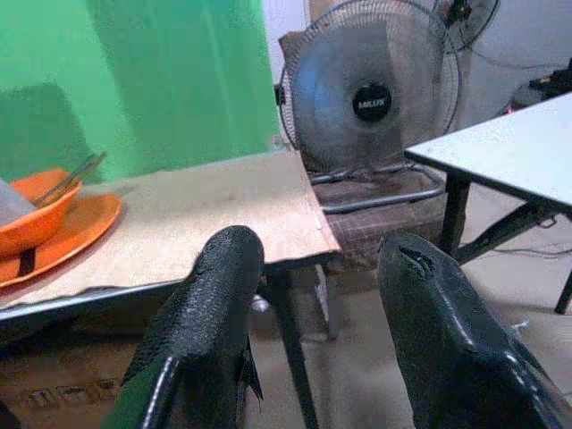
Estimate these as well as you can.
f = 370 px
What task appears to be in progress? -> The task appears to involve handling the orange dishes on the table, although the gripper is empty and the exact action is not clear.
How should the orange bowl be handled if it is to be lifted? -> It should be gripped gently by its rim and kept level so that the utensil resting in it does not fall out.
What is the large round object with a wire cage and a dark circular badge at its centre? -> It is an electric fan.
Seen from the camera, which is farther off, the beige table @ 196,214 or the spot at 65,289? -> The beige table @ 196,214
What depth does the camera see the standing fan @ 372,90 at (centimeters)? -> 85.3 cm
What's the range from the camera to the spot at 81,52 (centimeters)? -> 51.0 cm
